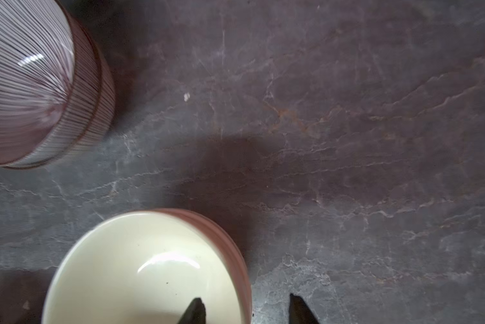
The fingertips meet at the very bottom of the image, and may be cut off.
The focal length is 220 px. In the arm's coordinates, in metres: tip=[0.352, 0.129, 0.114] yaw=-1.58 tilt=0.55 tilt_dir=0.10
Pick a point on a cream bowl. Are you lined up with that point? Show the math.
Cream bowl: at (151, 259)
Where the gripper would land: (251, 256)
Error right in the picture: about -0.074 m
Error up in the picture: about 0.004 m
Picture right, in the arm's axes = (cos(yaw), sin(yaw)) = (cos(-1.58), sin(-1.58)) = (-0.009, -1.000)
Picture up, in the arm's axes = (-sin(yaw), cos(yaw)) = (1.000, -0.009)
Move = error right * picture right + error up * picture up = -0.074 * (-0.009, -1.000) + 0.004 * (1.000, -0.009) = (0.005, 0.074) m
Target = tip + move = (0.352, 0.129) + (0.005, 0.074) = (0.357, 0.203) m
Length of the move = sqrt(0.005^2 + 0.074^2) = 0.074 m
Lined up (within 0.02 m)? 0.074 >= 0.02, so no
